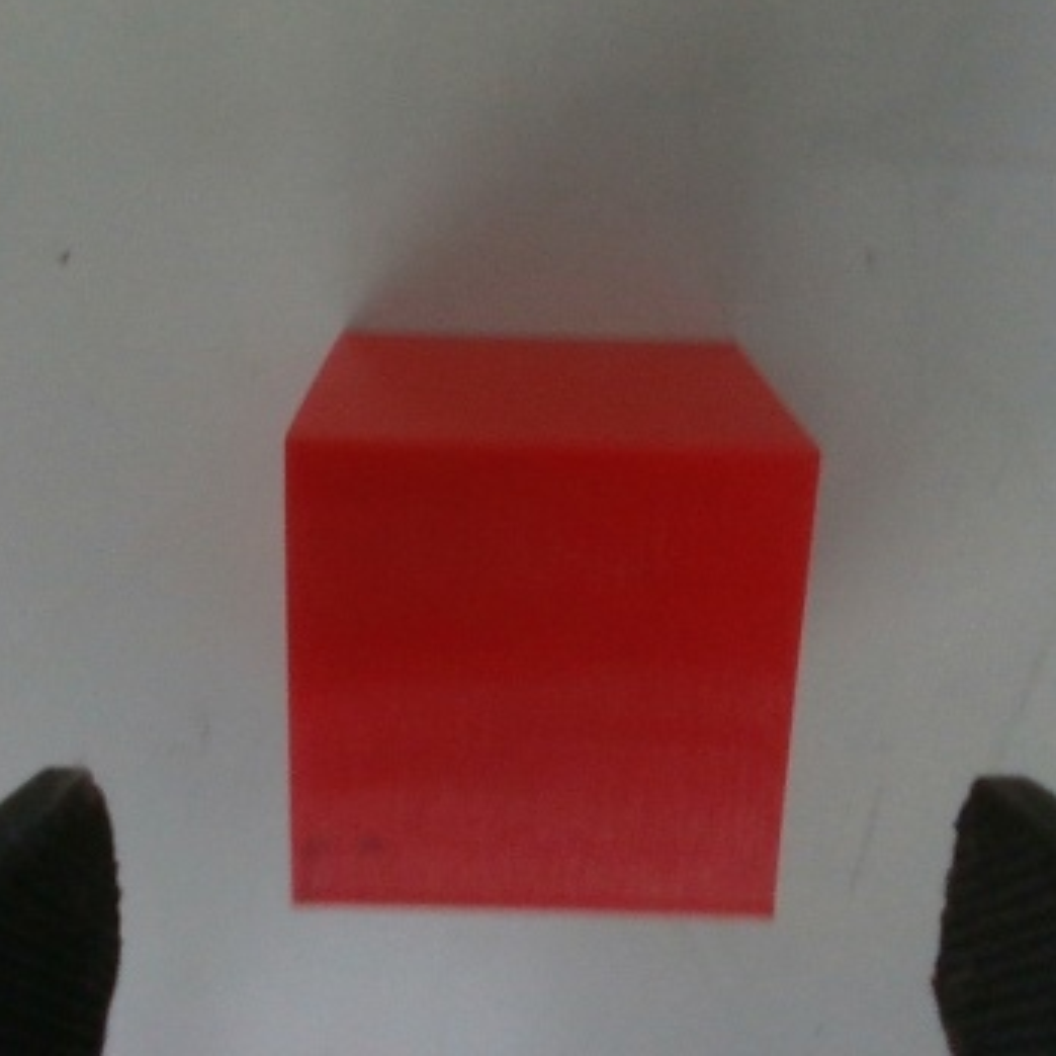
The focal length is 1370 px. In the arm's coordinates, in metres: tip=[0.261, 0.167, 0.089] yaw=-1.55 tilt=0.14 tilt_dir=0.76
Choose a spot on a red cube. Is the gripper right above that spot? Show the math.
Red cube: at (553, 484)
Spot straight below the gripper: (538, 789)
Offset right in the image ≈ 0.001 m
Offset up in the image ≈ 0.031 m
Image right, in the arm's axes = (cos(yaw), sin(yaw)) = (cos(-1.55), sin(-1.55)) = (0.021, -1.000)
Image up, in the arm's axes = (-sin(yaw), cos(yaw)) = (1.000, 0.021)
Move = offset right × image right + offset up × image up = 0.001 × (0.021, -1.000) + 0.031 × (1.000, 0.021) = (0.031, 0.000) m
Target = tip + move = (0.261, 0.167) + (0.031, 0.000) = (0.292, 0.167) m
Distance to move = √(0.031² + 0.000²) = 0.031 m
Lined up (within 0.02 m)? 0.031 ≥ 0.02, so no
